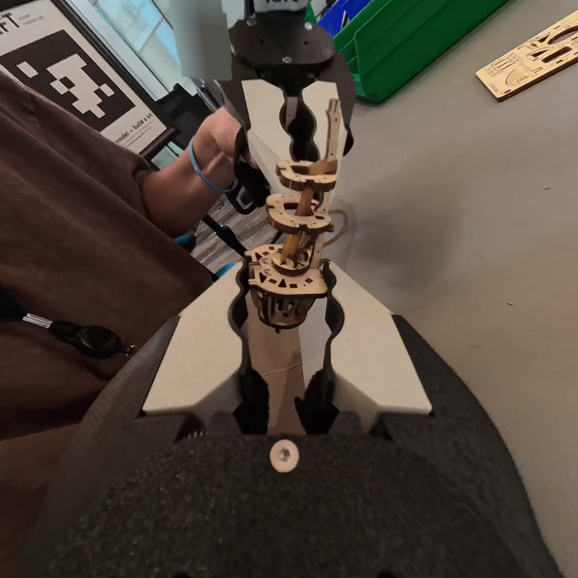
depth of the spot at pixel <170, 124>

61.1 centimeters

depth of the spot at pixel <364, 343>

8.0 centimeters

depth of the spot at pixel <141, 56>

383.3 centimeters

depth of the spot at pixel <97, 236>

25.2 centimeters

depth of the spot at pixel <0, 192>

20.5 centimeters

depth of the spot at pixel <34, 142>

23.6 centimeters

